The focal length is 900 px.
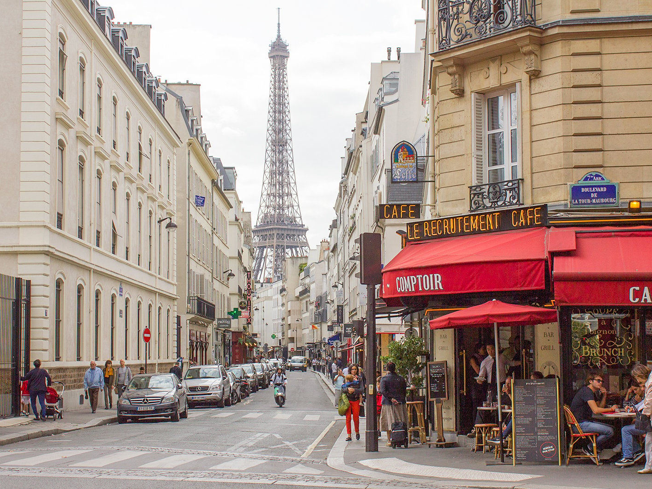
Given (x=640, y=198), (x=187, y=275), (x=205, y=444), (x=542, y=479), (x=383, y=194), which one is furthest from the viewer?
(x=187, y=275)

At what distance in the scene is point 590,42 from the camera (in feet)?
48.8

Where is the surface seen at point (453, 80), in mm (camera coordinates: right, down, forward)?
(2320, -2977, 16376)

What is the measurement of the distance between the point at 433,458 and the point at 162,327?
108 feet

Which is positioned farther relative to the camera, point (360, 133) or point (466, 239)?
point (360, 133)

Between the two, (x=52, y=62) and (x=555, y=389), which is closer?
(x=555, y=389)

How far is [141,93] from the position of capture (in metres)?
39.1

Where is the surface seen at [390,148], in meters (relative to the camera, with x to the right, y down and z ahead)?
(2.88, -4.30, 40.58)

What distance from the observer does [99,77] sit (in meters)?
32.7

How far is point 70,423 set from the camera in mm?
22823

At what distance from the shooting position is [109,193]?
112 feet

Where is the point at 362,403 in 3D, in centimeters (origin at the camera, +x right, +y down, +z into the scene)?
(110, 486, 2770)

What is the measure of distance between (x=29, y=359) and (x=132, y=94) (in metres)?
16.2

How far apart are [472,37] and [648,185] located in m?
4.04

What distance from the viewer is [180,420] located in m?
25.6

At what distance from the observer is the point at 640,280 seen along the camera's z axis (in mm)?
12621

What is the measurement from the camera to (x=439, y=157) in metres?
16.9

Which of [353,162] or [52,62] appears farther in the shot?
[353,162]

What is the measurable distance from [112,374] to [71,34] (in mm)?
11432

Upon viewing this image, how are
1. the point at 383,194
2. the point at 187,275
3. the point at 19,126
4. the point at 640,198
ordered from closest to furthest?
the point at 640,198
the point at 19,126
the point at 383,194
the point at 187,275

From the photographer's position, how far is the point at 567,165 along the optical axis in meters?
14.7

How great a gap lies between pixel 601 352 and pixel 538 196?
2.81 meters

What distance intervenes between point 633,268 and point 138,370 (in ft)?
95.8
